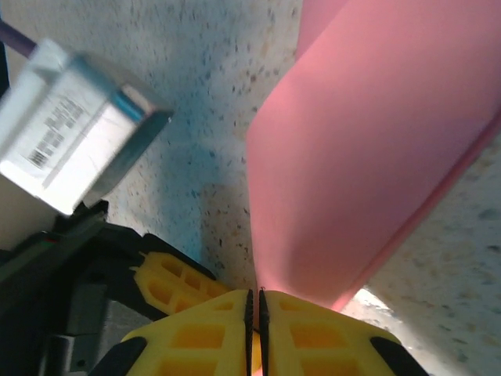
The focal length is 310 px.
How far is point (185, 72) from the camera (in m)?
0.15
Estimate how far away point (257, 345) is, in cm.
12.3
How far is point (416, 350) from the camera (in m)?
0.09
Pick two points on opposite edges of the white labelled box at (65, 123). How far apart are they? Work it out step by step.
Real size ≈ 4.7 cm
Opposite edges: (13, 86), (129, 169)
Size in the image = √((129 − 13)² + (169 − 86)²) = 143 px
